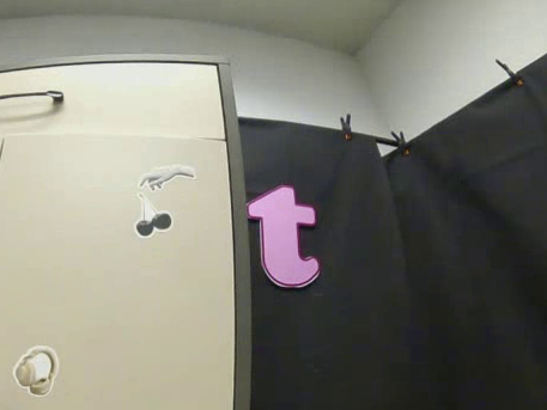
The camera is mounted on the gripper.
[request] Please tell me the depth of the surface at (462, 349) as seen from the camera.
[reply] 82.8 centimeters.
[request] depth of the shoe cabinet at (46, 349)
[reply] 28.9 centimeters.
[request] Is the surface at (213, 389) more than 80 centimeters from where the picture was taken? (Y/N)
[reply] N.
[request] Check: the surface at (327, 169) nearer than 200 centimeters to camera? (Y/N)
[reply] Y.
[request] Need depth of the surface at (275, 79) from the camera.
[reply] 197.4 centimeters.
